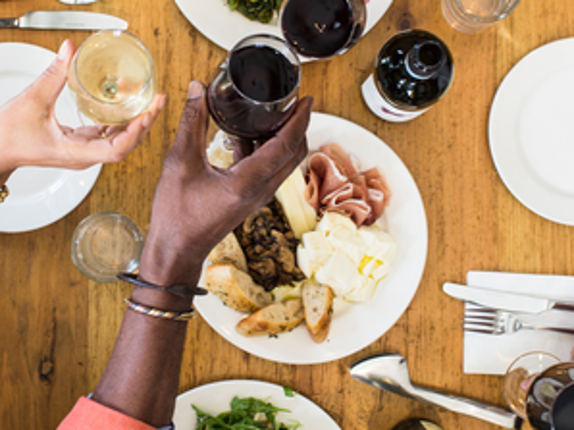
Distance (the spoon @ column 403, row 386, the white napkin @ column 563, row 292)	21 centimetres.
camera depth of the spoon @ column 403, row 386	97 centimetres.
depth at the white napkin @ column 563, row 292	100 centimetres.
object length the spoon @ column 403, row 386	19 centimetres.
